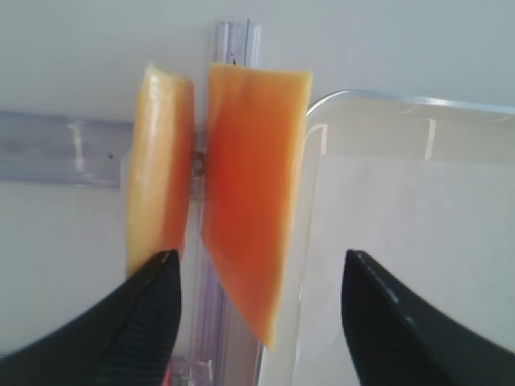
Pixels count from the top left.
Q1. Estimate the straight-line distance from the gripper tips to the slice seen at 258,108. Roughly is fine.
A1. 5 centimeters

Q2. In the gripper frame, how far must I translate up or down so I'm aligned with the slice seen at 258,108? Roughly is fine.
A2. up: 4 centimeters

